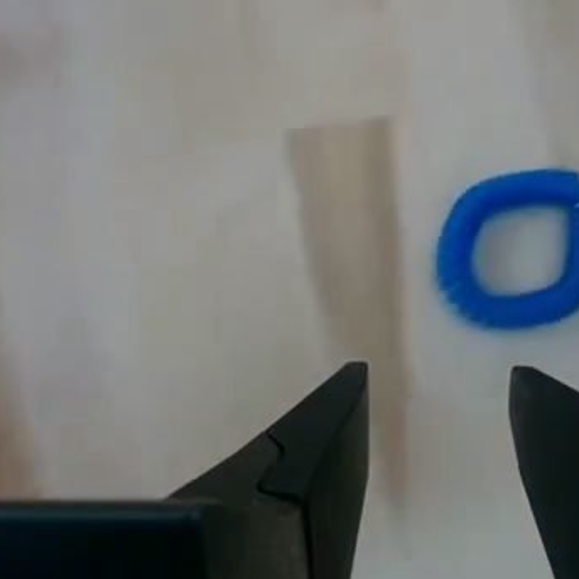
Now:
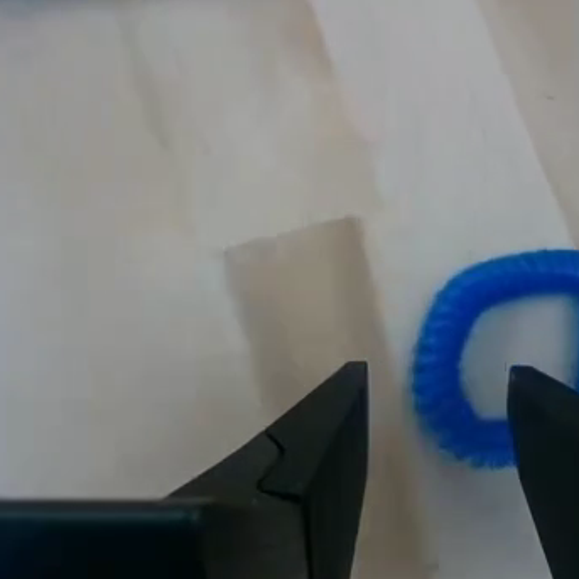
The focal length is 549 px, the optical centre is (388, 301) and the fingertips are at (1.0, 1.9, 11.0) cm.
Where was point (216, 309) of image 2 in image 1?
[279, 191]
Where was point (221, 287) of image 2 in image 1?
[284, 165]
